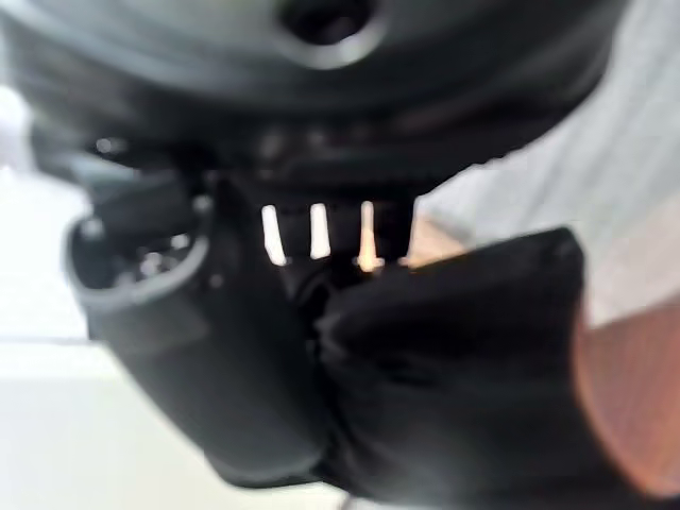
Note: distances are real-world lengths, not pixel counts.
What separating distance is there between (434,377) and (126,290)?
0.223 feet

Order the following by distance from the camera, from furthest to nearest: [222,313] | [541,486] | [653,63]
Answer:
[653,63]
[541,486]
[222,313]

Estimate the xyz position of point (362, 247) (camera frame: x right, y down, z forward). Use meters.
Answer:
(0.010, -0.008, 0.134)

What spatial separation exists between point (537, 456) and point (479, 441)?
15 millimetres

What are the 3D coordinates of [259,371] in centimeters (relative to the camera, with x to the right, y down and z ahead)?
(-1.7, 2.2, 6.8)

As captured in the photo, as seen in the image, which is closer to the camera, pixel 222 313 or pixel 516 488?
pixel 222 313

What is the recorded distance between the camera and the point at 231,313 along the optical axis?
60 mm

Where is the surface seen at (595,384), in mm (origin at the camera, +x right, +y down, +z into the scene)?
(60, 28, 75)

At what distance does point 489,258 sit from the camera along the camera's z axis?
0.253 feet

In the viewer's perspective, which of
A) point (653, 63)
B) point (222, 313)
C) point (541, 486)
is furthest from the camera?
point (653, 63)

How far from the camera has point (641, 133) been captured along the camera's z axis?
598 millimetres

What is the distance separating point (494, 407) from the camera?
0.255 feet

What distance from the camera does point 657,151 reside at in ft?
1.890

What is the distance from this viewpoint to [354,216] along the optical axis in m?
0.116

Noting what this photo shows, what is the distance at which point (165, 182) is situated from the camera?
0.055 meters

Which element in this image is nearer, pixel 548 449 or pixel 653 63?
pixel 548 449

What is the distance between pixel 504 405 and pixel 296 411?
0.050 meters

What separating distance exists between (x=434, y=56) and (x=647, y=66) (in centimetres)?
84.7

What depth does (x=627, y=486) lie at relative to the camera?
0.078 metres

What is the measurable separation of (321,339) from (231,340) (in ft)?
0.095

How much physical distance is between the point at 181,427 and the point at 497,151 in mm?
89

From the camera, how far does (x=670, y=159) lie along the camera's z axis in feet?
1.831
